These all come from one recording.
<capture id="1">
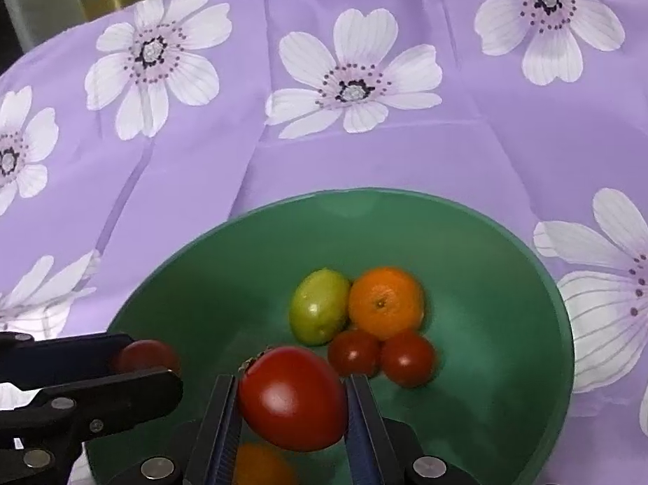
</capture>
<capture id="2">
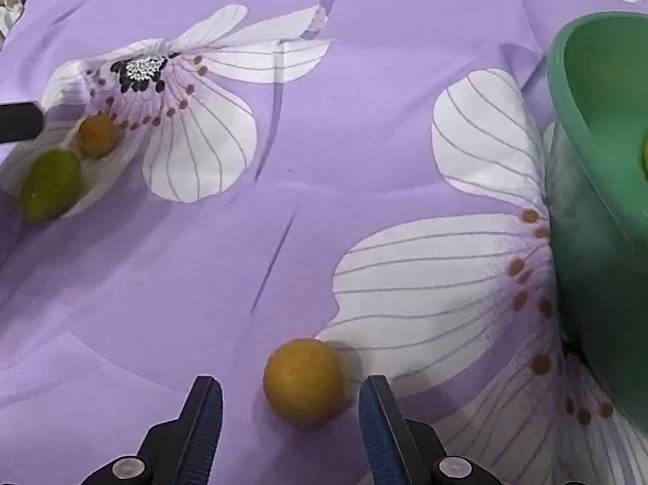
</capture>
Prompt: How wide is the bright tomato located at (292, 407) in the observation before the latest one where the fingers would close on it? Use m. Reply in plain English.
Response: The bright tomato located at (292, 407) in the observation before the latest one measures 0.028 meters across.

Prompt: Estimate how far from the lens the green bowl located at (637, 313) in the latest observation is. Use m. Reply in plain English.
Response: Along the camera's viewing axis, the green bowl located at (637, 313) in the latest observation is 0.079 meters out.

